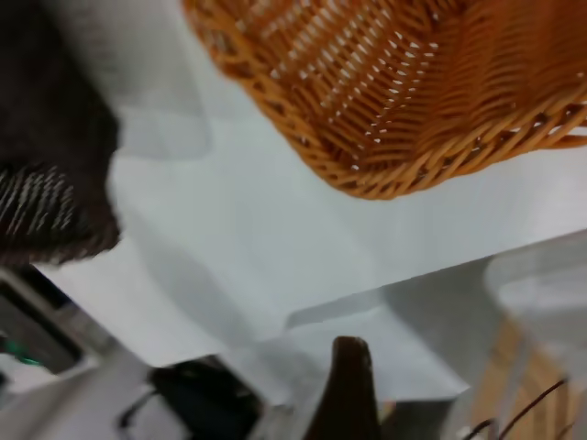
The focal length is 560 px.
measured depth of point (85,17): 405 mm
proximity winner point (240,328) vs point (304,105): Point (304,105)
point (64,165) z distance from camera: 391 mm
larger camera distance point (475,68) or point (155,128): Point (155,128)
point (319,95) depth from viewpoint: 262 mm
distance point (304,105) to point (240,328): 387 mm
